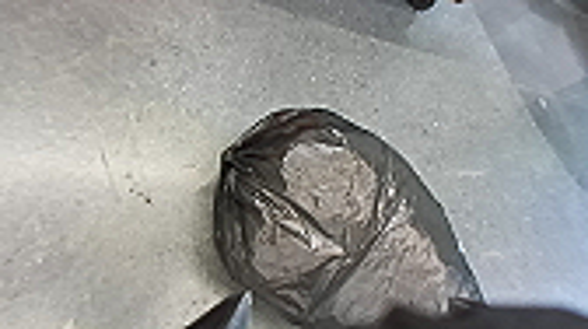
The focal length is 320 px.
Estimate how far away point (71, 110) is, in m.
0.469
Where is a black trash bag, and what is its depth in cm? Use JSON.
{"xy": [334, 243], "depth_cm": 36.3}
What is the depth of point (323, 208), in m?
0.358
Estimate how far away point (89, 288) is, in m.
0.412
